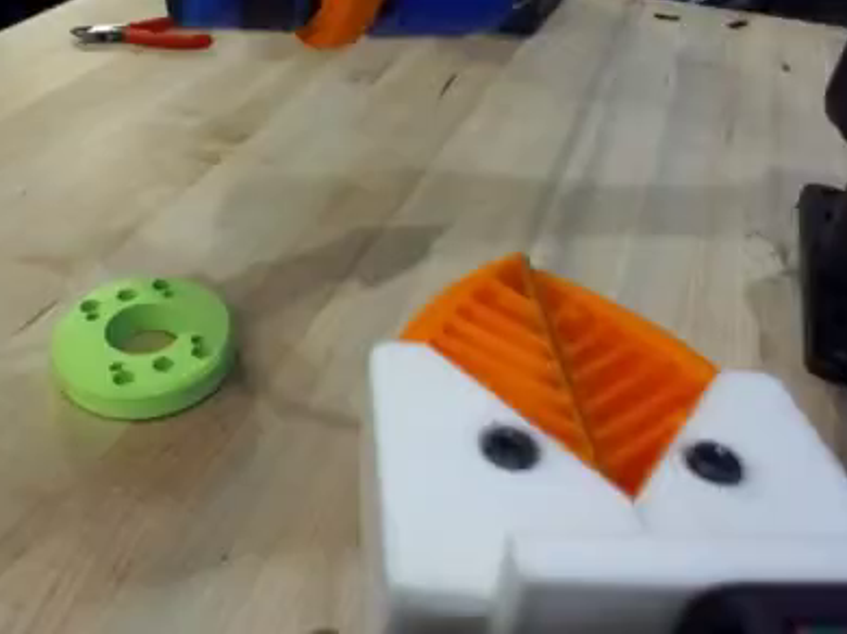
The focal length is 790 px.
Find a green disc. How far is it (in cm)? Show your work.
Location: (144, 350)
Edges: (53, 349), (233, 349)
Span in pixels = 233 - 53 = 180 px
Real span ≈ 8.6 cm
Depth = focal length · real span / span in pixels = 790 · 8.6 / 180 = 37.7 cm
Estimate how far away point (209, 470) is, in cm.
35.0
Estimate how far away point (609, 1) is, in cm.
88.3
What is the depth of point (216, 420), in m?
0.373
